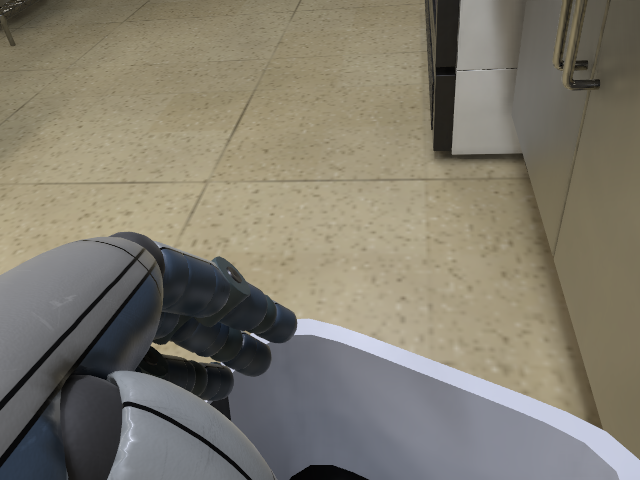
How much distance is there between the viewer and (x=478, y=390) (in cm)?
32.3

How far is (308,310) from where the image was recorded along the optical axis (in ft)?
3.781

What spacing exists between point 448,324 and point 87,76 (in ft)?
6.378

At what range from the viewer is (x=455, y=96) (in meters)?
1.424

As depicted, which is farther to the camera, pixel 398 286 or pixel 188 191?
pixel 188 191

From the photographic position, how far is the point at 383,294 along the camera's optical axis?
45.95 inches

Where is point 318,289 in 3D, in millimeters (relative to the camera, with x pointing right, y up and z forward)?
(-3, -107, 1198)

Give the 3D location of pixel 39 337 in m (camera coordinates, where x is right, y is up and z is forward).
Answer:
(-0.039, -0.014, 0.078)

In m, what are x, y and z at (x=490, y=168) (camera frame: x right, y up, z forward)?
(0.460, 0.193, 1.497)

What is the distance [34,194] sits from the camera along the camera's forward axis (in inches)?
63.95

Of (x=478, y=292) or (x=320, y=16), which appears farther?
(x=320, y=16)

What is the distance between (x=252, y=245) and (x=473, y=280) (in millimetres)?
519

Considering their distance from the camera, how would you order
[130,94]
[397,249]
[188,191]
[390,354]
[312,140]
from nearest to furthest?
[390,354] → [397,249] → [188,191] → [312,140] → [130,94]

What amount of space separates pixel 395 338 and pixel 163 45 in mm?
2020

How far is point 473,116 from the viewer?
1.451m

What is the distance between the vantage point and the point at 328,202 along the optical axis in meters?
1.447

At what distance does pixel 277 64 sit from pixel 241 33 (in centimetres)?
46.5

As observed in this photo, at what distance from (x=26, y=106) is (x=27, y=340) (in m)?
2.398

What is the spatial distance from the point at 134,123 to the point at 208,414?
1997 millimetres

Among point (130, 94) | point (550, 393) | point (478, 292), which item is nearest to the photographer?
point (550, 393)

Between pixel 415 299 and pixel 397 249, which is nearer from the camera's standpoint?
pixel 415 299

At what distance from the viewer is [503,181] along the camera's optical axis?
56.84 inches

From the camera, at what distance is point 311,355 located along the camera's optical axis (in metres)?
0.381
